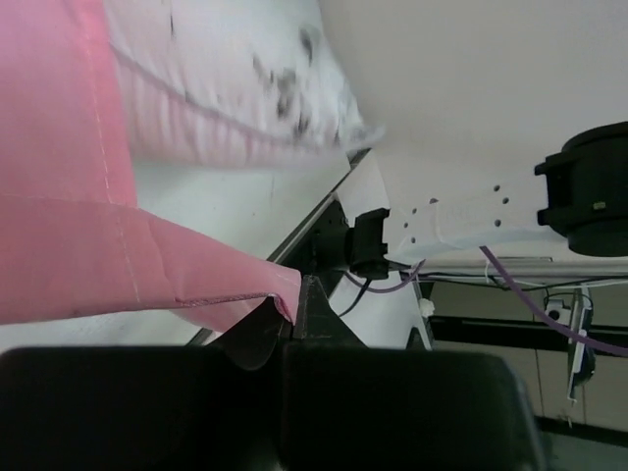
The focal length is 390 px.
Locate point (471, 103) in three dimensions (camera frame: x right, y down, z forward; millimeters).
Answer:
(264, -229, 651)

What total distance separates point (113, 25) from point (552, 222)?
1.263 feet

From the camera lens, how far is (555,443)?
3.030 meters

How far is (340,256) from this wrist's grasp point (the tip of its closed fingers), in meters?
0.408

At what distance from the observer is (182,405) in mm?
31

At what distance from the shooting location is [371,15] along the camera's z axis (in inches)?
25.25

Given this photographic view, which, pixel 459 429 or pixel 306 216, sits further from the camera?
pixel 306 216

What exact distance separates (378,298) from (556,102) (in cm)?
45.3

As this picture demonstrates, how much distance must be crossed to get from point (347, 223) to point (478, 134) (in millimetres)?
280

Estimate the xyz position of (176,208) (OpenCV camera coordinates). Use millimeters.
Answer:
(-140, -29, 380)

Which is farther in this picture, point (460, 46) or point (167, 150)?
point (460, 46)

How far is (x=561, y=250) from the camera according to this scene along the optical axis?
26.58 inches

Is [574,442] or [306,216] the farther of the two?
[574,442]

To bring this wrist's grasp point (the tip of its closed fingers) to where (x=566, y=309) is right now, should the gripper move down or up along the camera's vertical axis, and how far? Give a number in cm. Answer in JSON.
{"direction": "down", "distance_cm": 13.7}

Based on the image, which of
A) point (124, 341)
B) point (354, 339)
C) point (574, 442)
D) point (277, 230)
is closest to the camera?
point (354, 339)

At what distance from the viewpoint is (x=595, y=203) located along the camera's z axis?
0.297 meters

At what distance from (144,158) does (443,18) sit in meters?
0.513

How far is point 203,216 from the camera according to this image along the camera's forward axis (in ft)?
1.347

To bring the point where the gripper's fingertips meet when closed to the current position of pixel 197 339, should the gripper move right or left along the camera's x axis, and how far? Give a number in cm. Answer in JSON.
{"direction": "left", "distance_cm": 11.6}

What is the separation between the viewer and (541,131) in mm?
628

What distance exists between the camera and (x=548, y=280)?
0.694 metres

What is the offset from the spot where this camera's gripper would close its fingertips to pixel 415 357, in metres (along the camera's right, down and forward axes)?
(0.015, -0.006, -0.116)

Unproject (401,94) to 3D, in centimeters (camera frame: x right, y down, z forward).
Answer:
(15.5, -26.0, 69.4)

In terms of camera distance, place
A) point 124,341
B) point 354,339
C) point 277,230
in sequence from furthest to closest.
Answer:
1. point 277,230
2. point 124,341
3. point 354,339

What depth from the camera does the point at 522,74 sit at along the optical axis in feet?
1.949

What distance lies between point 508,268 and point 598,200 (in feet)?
1.491

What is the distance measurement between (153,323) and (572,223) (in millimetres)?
373
